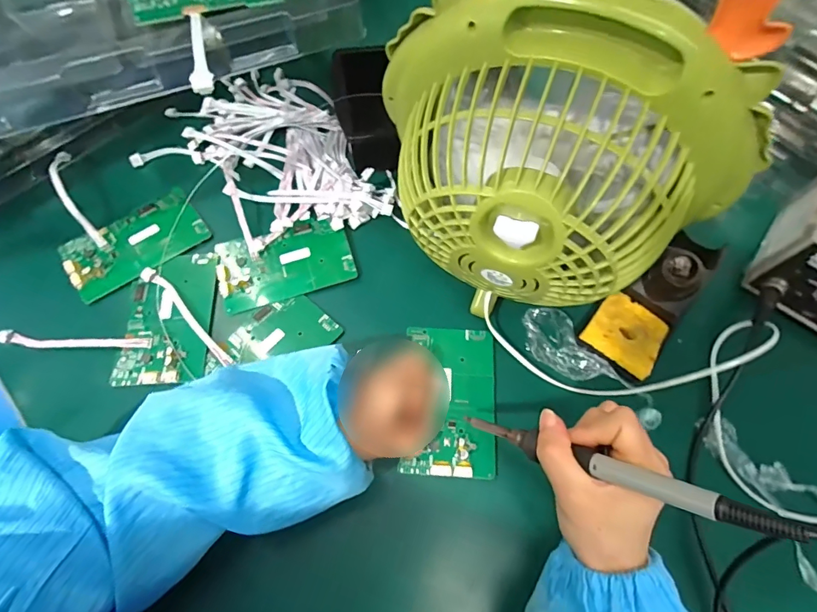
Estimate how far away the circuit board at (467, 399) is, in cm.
38.9
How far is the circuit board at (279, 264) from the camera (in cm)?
43.7
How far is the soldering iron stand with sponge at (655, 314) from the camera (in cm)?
39.5
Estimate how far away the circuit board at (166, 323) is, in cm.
41.2
